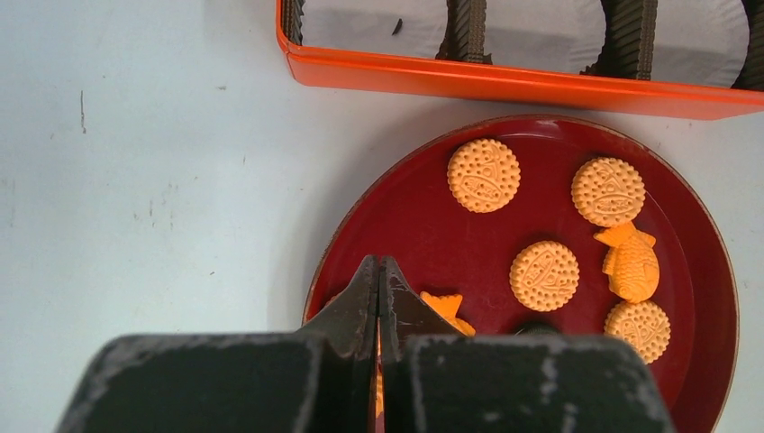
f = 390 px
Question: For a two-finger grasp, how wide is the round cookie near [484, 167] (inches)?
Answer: My estimate is 2 in.

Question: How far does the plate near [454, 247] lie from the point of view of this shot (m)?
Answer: Its depth is about 0.26 m.

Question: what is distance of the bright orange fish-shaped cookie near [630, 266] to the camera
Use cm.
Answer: 26 cm from the camera.

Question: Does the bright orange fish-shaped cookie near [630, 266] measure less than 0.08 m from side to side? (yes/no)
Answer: yes

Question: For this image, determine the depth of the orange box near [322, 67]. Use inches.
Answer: That's 8 in.

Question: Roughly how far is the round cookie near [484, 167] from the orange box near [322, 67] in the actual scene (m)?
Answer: Close to 0.12 m.

